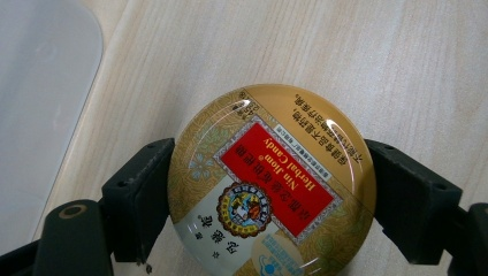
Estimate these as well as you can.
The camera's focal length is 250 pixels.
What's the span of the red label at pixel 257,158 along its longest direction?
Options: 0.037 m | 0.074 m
0.037 m
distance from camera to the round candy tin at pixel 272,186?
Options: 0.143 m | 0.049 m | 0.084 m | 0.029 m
0.084 m
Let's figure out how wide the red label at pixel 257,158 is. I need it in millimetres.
14 mm
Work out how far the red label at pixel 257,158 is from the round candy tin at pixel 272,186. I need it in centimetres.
1.1 cm
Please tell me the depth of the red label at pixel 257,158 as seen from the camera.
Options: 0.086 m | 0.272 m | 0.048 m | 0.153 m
0.086 m
